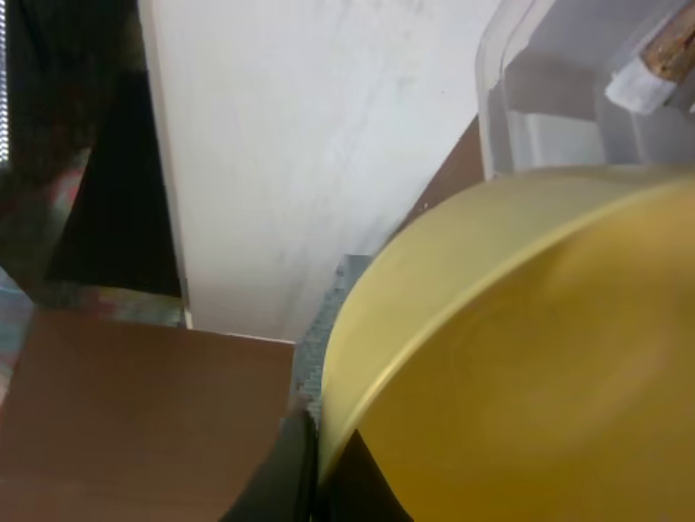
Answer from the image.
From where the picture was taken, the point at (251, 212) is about 758 mm away.
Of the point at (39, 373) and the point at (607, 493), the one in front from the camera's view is the point at (607, 493).
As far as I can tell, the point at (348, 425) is 74 mm from the camera.
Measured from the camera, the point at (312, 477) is 73 mm away.
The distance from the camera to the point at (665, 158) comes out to 277 mm.
